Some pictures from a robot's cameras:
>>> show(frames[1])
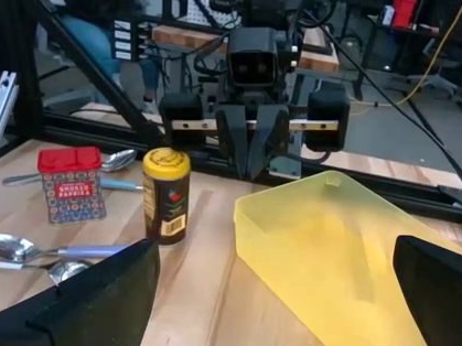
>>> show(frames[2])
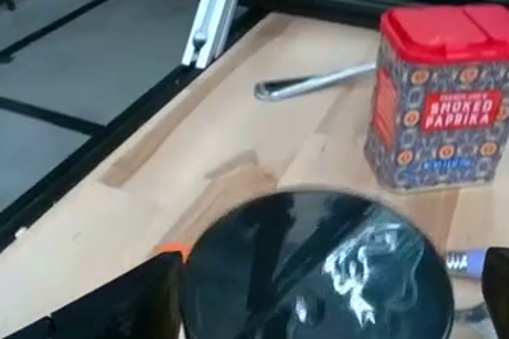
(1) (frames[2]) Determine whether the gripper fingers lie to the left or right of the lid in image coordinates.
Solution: Left.
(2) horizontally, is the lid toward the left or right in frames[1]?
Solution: Left.
